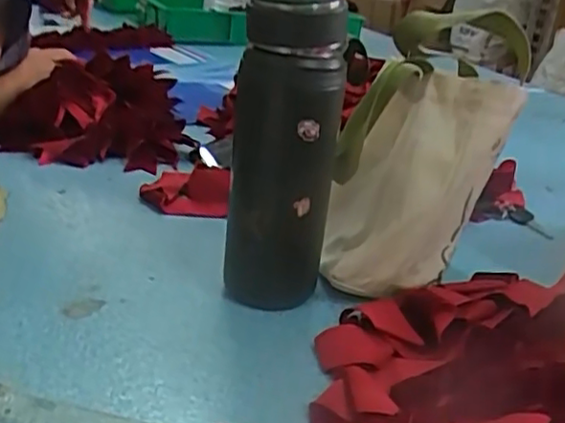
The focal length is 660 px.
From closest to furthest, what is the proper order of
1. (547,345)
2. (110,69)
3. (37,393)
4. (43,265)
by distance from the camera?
1. (37,393)
2. (547,345)
3. (43,265)
4. (110,69)

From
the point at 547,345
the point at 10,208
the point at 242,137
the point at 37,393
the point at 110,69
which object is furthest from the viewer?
the point at 110,69

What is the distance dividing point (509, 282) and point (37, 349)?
0.40 meters

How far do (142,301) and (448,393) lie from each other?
256 mm

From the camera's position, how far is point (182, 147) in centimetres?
89.1

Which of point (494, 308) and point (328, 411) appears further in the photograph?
point (494, 308)

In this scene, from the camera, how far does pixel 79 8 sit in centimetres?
139.5

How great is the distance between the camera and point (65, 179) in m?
0.78

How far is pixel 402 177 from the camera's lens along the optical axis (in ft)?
1.84

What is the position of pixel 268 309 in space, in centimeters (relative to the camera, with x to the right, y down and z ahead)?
(-1.2, 8.3, 55.3)

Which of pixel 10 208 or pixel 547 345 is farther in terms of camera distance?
pixel 10 208

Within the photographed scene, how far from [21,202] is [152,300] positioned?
249 mm

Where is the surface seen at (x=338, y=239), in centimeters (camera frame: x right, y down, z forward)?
(5.2, 2.7, 61.8)

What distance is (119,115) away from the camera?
87.3 cm

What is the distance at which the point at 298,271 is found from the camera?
548mm

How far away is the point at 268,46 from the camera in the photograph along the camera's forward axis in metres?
0.46

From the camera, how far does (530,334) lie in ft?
1.62

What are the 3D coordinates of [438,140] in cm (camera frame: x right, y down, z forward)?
(12.4, -5.7, 53.0)

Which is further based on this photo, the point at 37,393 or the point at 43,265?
the point at 43,265

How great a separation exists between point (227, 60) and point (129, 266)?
94.5cm

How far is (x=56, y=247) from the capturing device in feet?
2.06

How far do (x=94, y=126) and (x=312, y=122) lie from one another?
0.45 m

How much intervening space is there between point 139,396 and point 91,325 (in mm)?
93
